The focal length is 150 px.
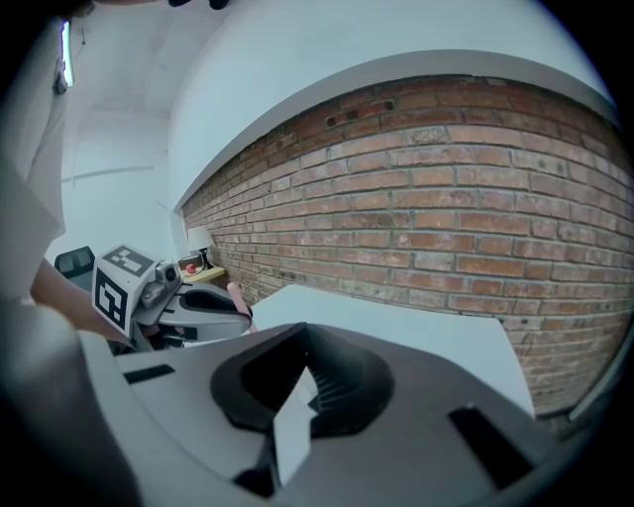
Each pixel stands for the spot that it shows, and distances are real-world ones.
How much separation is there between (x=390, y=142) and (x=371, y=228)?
0.840 feet

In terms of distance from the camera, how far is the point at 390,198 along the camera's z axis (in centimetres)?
38.2

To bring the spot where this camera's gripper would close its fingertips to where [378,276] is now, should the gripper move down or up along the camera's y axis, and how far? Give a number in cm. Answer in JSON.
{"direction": "down", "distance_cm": 2.7}

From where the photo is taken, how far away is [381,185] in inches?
15.13

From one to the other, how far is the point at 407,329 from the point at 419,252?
21.2 cm

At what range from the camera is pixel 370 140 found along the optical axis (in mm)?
362

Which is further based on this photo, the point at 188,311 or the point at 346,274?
the point at 346,274

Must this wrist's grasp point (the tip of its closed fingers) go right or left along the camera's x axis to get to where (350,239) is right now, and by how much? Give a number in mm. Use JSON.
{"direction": "right", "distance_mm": 118}

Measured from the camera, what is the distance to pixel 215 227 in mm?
1033

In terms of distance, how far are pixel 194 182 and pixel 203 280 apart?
0.708 meters

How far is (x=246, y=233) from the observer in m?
0.802

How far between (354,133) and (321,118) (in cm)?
14.2

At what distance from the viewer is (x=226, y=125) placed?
1.596 ft

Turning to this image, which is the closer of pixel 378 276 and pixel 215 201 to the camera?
pixel 378 276

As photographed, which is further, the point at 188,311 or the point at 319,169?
the point at 319,169

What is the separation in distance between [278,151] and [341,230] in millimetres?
424

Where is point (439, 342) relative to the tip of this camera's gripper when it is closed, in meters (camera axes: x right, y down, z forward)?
(0.298, 0.161, 0.155)

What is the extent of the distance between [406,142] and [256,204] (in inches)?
26.24

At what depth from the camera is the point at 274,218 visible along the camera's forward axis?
2.114 ft

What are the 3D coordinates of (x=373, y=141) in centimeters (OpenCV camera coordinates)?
(16.7, -31.9, 35.9)

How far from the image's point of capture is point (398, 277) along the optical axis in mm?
416

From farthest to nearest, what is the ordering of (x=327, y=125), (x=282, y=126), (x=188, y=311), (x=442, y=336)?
(x=282, y=126) → (x=327, y=125) → (x=442, y=336) → (x=188, y=311)

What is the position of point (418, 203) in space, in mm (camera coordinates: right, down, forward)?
(273, -128, 344)

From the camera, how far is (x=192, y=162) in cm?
77.7

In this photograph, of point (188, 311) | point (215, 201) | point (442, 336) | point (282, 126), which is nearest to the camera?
point (188, 311)

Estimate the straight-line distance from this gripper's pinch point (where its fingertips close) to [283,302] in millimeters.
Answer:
465

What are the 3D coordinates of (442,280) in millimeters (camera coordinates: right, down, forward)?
(356, 82, 345)
